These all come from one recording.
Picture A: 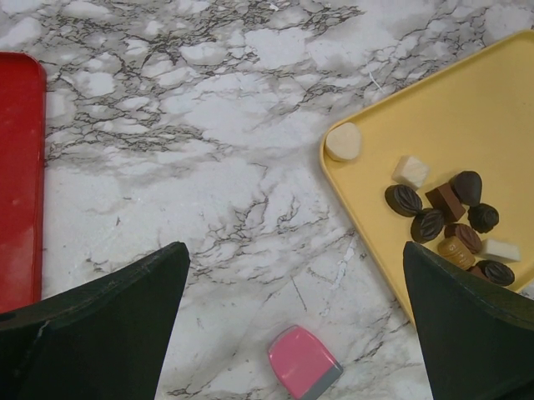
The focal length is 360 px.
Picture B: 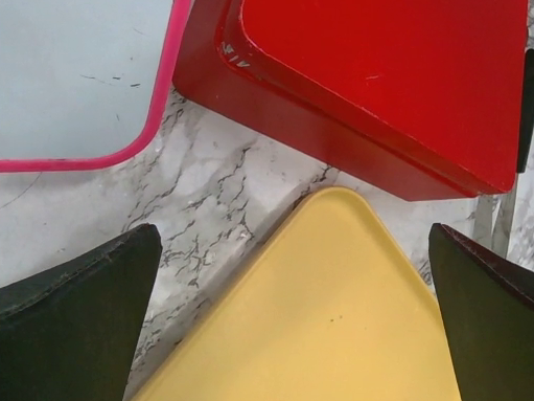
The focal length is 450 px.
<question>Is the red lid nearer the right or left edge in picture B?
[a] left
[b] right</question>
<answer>b</answer>
